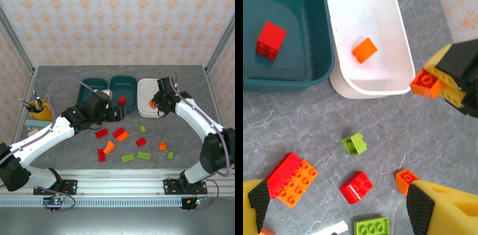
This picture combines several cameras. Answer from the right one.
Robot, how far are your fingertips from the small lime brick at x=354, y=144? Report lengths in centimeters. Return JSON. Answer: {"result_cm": 21.9}
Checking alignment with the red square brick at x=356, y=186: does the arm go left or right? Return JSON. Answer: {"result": "right"}
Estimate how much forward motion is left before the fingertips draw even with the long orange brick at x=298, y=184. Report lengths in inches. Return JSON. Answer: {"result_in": 5.5}
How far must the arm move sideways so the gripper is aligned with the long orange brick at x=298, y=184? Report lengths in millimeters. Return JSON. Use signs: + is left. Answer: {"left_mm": 58}
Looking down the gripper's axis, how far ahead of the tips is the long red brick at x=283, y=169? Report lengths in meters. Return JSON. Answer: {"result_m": 0.130}
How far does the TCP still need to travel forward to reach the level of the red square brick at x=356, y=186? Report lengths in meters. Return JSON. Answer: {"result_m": 0.161}
